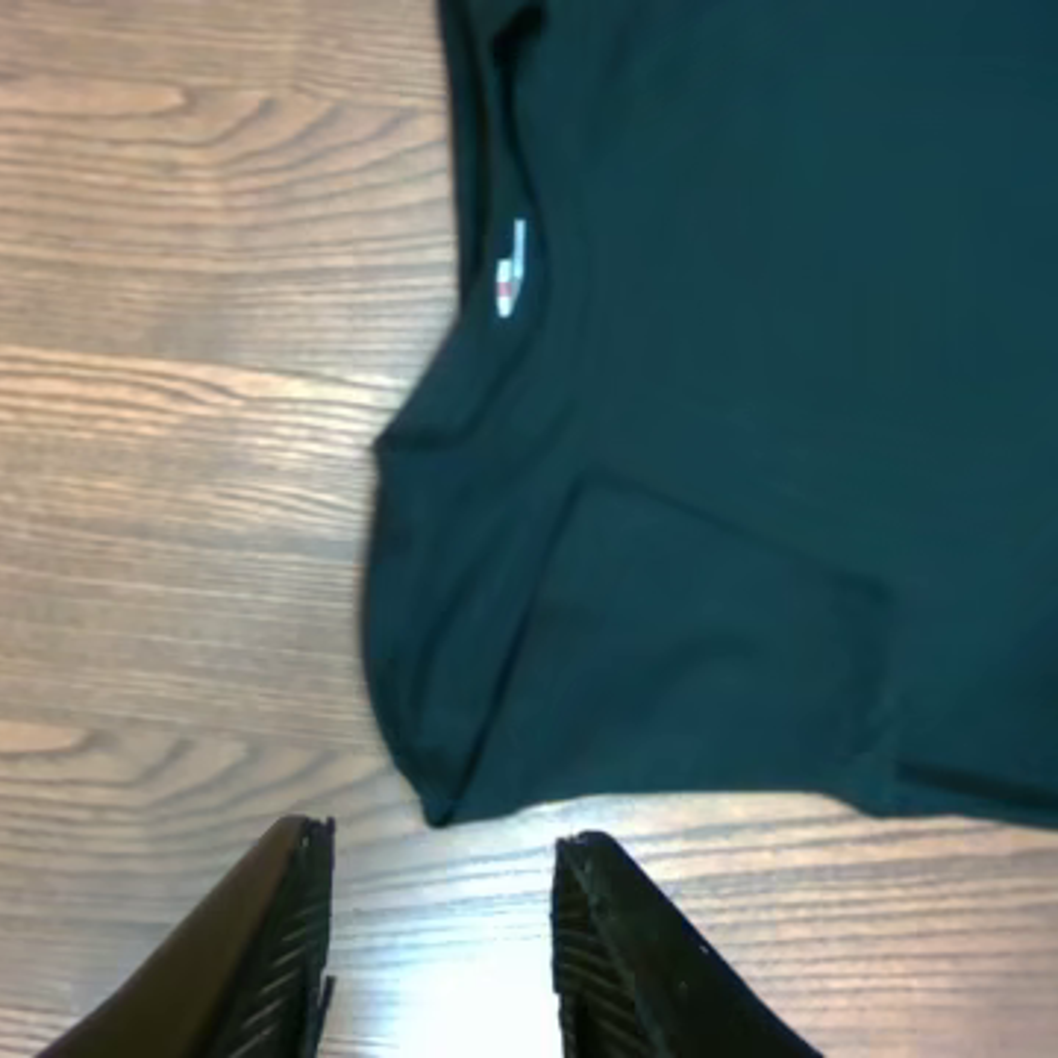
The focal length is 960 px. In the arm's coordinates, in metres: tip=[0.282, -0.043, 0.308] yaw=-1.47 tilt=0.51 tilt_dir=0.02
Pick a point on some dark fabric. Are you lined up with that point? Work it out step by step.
Dark fabric: pixel (880, 504)
Where the gripper would land: (415, 652)
Error right in the image: about 0.205 m
Error up in the image: about 0.066 m
Image right, in the arm's axes = (cos(yaw), sin(yaw)) = (cos(-1.47), sin(-1.47)) = (0.101, -0.995)
Image up, in the arm's axes = (-sin(yaw), cos(yaw)) = (0.995, 0.101)
Move = error right * image right + error up * image up = 0.205 * (0.101, -0.995) + 0.066 * (0.995, 0.101) = (0.086, -0.197) m
Goal = tip + move = (0.282, -0.043) + (0.086, -0.197) = (0.368, -0.240) m
Length of the move = sqrt(0.086^2 + (-0.197)^2) = 0.215 m
Lined up (within 0.02 m)? 0.215 >= 0.02, so no
